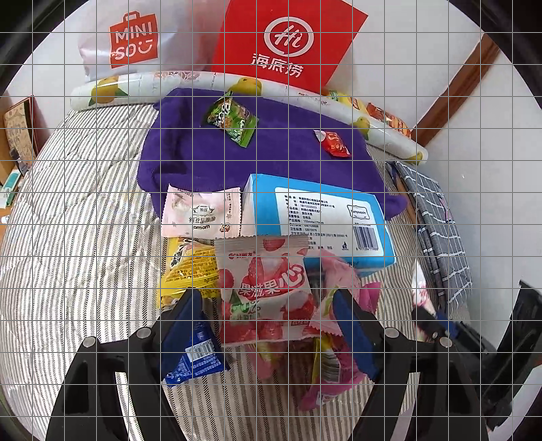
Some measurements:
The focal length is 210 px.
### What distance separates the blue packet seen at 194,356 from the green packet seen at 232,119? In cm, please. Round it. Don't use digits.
Twenty-seven centimetres.

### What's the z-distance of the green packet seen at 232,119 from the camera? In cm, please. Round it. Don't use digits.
Twenty-four centimetres.

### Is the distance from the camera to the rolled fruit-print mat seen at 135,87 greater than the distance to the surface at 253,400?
Yes.

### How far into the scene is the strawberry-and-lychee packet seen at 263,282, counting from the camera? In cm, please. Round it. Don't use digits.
Thirteen centimetres.

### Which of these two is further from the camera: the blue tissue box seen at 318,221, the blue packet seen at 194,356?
The blue tissue box.

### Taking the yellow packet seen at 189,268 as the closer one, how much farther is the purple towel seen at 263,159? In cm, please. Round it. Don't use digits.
Thirteen centimetres.

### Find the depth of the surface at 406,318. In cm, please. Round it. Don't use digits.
Twenty-four centimetres.

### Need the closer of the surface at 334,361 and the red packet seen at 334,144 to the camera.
The surface at 334,361.

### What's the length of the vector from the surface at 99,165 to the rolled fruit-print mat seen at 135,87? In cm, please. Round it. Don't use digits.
Fifteen centimetres.

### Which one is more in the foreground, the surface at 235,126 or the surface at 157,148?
The surface at 157,148.

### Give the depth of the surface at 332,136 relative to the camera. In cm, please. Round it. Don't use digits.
Thirty-three centimetres.

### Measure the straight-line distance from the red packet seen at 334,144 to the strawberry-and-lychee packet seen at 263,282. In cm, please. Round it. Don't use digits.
Twenty-nine centimetres.

